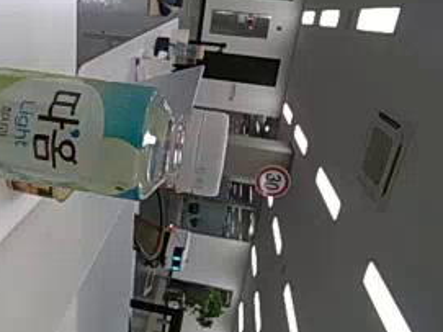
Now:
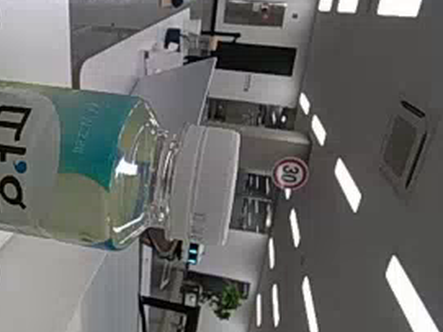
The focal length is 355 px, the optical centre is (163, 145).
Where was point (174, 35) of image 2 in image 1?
[163, 43]
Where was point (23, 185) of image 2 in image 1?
[76, 146]
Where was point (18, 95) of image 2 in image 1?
[70, 84]
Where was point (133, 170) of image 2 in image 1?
[153, 141]
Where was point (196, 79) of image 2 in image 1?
[187, 84]
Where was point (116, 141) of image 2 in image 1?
[144, 117]
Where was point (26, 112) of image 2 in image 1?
[78, 95]
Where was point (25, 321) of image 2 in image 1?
[41, 285]
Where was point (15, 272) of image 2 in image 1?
[29, 247]
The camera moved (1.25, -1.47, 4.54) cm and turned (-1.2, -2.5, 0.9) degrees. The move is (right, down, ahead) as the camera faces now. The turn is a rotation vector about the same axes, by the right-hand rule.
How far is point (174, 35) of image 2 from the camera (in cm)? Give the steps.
Match in image 1: (163, 43)
Lens distortion: small
Corrected for the turn = (163, 43) rotated by (1.2, 2.5, -0.9) degrees = (177, 35)
Shift in x = 177 - 174 = 3 px, too small to triangulate
Depth: about 131.6 cm
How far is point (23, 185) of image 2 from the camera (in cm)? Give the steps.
Match in image 1: (76, 146)
Lens distortion: small
Corrected for the turn = (76, 146) rotated by (1.2, 2.5, -0.9) degrees = (92, 140)
Shift in x = 92 - 23 = 69 px
Pixels from centre = 92 - 163 = -71 px
Depth = (focal length * move right - pixels from centre * move ahead) / shift = (355 * 1.25 - (-71) * 4.54) / 69 = (443.75 - (-322.34)) / 69 = 766.09 / 69 = 11.1 cm
